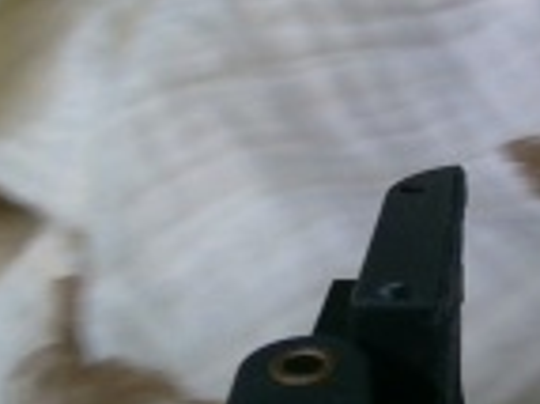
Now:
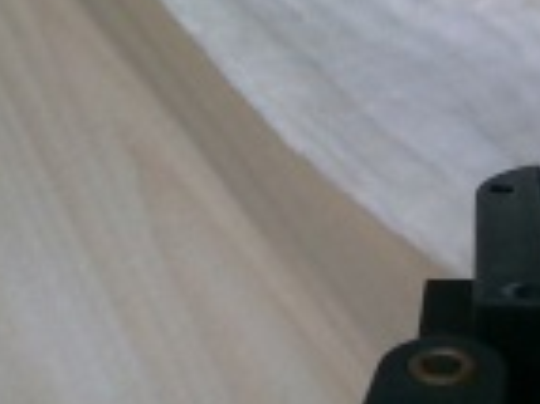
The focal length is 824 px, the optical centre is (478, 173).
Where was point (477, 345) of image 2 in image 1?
on the gripper
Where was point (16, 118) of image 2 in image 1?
out of view
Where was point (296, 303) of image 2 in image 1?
out of view
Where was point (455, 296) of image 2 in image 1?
on the gripper
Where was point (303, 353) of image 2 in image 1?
out of view
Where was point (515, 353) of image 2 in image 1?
on the gripper
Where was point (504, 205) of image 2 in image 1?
on the gripper
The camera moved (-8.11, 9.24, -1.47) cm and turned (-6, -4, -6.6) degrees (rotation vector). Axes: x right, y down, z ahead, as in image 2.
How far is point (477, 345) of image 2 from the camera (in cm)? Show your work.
Same point in image 1: it moves with the camera, so can't triangulate
Depth by eye ≈ 7.2 cm
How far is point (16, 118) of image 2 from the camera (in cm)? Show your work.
Same point in image 1: out of view, so can't triangulate
Depth by eye ≈ 17.6 cm
